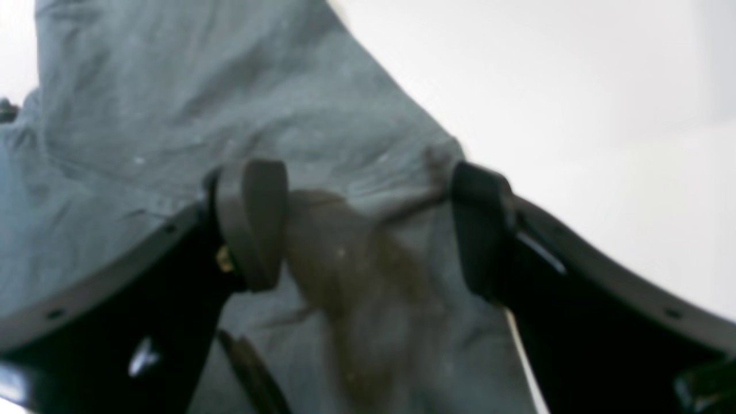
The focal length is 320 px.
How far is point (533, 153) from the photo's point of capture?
11.8cm

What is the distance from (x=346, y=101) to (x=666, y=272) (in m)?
0.132

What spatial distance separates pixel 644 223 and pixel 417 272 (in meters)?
0.080

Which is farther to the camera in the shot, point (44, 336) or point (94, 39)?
point (94, 39)

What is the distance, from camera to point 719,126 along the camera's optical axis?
108 mm

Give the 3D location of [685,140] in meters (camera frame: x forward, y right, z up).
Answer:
(0.109, 0.111, 0.024)

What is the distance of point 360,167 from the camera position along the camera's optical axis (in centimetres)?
13.0

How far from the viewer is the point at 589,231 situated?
11.0cm

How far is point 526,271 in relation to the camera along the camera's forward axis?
0.238 ft

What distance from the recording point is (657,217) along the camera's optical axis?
10.7 cm

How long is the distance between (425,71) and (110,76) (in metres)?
0.163

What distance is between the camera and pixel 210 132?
0.483ft

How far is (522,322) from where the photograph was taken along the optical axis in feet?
0.249

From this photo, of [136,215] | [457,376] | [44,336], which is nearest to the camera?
[44,336]

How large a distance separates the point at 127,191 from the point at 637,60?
0.732ft

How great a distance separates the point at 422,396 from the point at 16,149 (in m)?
0.240

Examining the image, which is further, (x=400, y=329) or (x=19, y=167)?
(x=19, y=167)

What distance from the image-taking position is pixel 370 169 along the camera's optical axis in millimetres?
129

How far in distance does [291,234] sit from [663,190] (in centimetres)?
13.6

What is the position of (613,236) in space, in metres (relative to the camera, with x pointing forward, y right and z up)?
(0.109, 0.085, -0.010)

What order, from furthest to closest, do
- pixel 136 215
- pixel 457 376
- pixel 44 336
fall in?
pixel 136 215, pixel 457 376, pixel 44 336

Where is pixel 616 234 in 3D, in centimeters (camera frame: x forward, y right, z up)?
(10.8, 8.6, -0.9)

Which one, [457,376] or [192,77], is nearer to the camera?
[457,376]
